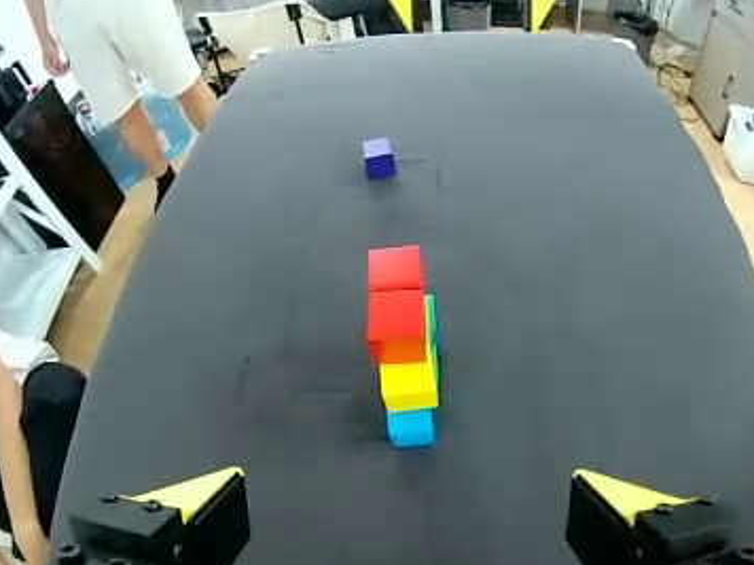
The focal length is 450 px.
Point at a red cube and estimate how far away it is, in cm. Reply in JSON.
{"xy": [392, 267], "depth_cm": 25.6}
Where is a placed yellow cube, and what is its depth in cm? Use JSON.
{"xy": [407, 384], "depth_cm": 25.0}
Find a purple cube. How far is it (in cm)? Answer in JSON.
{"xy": [378, 155], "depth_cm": 44.8}
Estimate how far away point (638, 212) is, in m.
0.413
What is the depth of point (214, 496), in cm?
9.2
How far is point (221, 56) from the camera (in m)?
1.793
